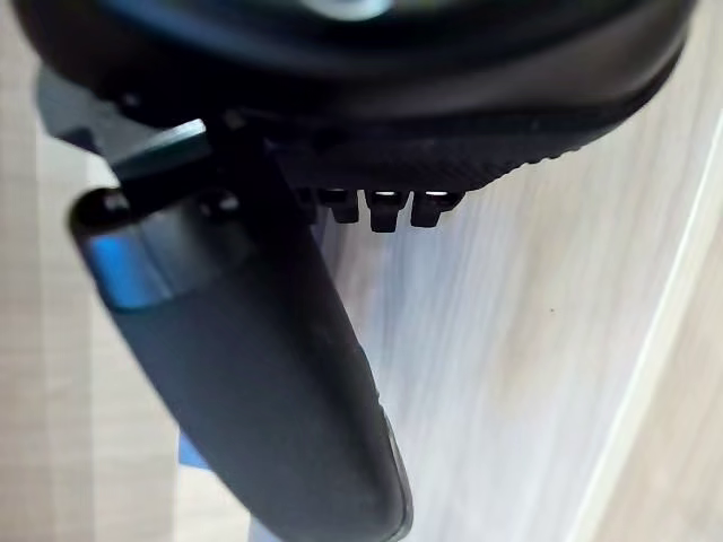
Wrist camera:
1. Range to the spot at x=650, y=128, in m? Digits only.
0.114
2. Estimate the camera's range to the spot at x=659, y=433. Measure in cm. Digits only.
12.5
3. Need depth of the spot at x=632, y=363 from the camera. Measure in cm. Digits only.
12.6
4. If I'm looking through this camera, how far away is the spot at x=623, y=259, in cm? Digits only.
12.4
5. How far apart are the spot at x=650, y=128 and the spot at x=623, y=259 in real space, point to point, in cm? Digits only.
4.5
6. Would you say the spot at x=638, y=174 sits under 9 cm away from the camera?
No
